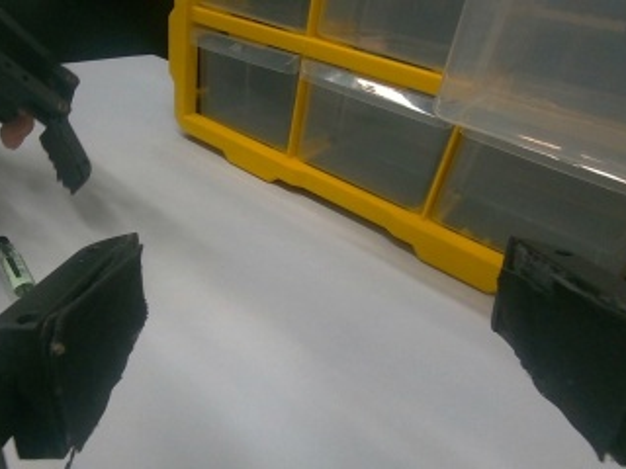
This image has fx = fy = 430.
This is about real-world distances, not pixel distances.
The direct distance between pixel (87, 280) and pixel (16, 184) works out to 295 mm.
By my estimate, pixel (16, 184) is 299 mm from the camera.
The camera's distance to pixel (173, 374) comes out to 196 mm.
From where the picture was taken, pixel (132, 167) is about 349 mm away.
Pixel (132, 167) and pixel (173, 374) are 216 mm apart.
